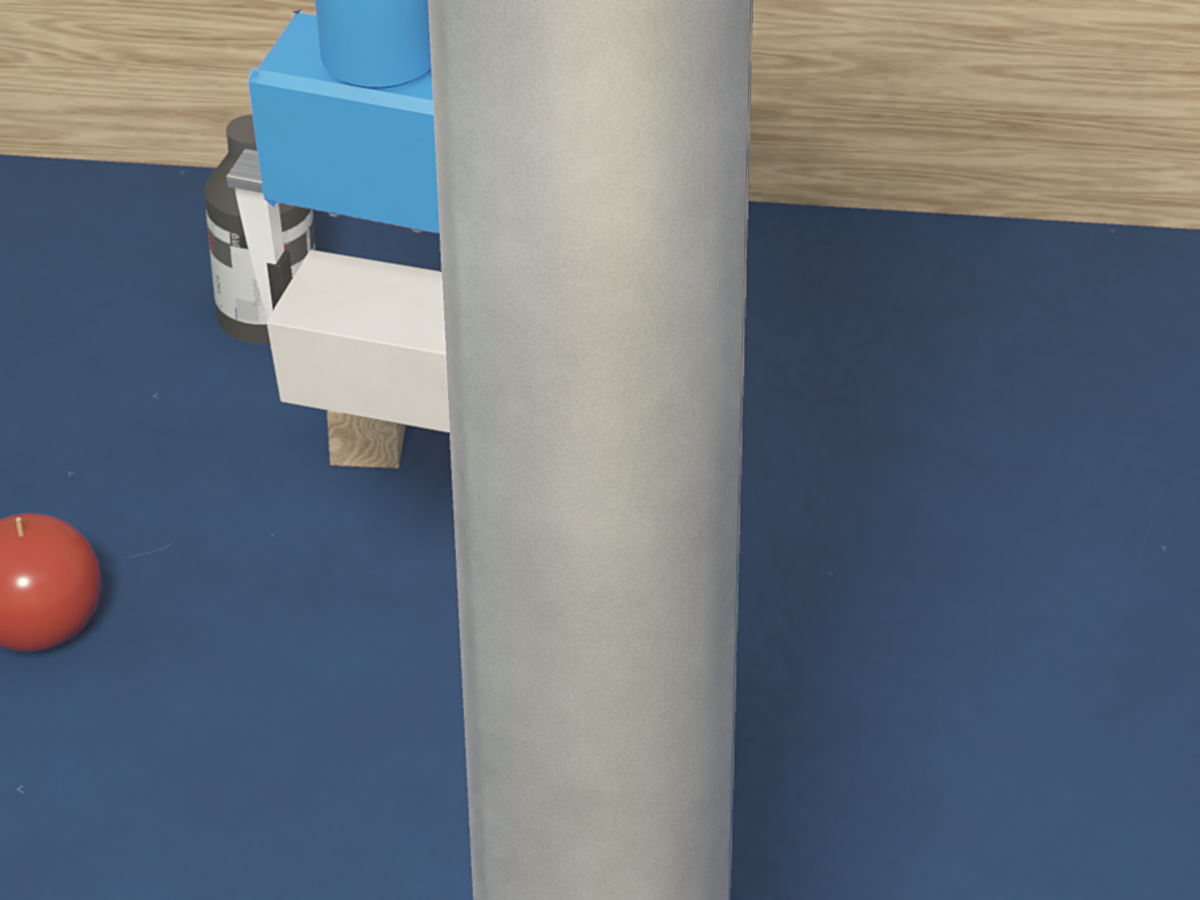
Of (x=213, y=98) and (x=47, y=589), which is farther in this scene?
(x=213, y=98)

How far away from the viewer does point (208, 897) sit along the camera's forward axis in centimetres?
107.5

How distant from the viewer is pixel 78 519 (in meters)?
1.27

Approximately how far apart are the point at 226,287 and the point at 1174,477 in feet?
1.80

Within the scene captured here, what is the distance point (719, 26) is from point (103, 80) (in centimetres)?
104.0

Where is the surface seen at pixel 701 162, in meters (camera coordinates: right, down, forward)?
(0.023, -0.064, 0.529)

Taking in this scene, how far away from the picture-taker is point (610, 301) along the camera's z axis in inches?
21.16

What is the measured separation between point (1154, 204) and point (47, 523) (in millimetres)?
725

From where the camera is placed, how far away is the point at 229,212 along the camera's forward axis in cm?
133.0

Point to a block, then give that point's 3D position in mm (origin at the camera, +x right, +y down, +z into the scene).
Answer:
[363, 340], at (-95, -44, 948)

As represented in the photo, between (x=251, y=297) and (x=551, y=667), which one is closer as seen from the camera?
(x=551, y=667)

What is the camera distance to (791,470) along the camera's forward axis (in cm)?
131.2

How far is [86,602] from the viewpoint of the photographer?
117.0 centimetres

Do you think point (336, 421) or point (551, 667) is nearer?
point (551, 667)

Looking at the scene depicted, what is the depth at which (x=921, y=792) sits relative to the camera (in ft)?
3.72

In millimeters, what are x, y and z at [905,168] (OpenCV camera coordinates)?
(192, -177, 1488)

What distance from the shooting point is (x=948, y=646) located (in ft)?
3.97

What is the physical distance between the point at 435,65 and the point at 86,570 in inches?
26.87
